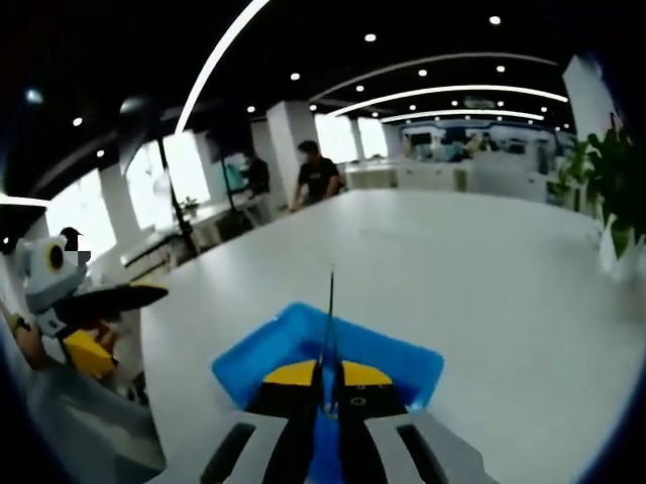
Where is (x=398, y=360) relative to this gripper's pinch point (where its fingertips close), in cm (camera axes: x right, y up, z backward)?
(5.6, -2.3, -3.1)

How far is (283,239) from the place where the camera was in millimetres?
626

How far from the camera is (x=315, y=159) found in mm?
2149

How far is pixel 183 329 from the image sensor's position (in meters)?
0.30

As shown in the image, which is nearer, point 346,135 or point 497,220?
point 497,220

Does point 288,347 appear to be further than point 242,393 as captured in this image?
Yes

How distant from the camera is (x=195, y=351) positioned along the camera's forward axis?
9.89 inches

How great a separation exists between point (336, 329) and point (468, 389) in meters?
0.15

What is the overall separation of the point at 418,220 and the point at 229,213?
1.80 m

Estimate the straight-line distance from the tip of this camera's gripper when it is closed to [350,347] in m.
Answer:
0.07

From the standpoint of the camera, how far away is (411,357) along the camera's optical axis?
14.6cm

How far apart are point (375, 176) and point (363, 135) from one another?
3.00 metres

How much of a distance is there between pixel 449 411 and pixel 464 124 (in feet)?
18.78

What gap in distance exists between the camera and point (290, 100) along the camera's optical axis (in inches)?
118.75

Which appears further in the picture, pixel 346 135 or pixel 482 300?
pixel 346 135

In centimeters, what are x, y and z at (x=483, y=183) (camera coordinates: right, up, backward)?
(107.5, 51.3, -109.7)

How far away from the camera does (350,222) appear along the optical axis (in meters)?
0.65

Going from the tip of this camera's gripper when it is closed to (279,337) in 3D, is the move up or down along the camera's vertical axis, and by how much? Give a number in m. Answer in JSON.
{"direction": "down", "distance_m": 0.025}

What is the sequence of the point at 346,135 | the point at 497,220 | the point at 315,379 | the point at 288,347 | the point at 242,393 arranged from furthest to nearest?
the point at 346,135 > the point at 497,220 > the point at 288,347 > the point at 242,393 > the point at 315,379

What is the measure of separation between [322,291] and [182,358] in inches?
9.79

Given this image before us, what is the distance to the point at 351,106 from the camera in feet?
13.16

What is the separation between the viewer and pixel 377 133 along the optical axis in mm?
5231

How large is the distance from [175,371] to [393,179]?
309.6cm

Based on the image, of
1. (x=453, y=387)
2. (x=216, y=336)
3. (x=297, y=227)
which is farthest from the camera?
(x=297, y=227)

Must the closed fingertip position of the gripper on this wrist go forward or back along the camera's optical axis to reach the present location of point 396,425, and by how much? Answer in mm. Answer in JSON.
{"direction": "back", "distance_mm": 77}

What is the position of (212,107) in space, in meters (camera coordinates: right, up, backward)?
(-1.935, 2.584, -2.599)

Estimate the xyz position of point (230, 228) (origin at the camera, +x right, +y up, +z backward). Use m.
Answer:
(-1.209, 0.381, -2.520)
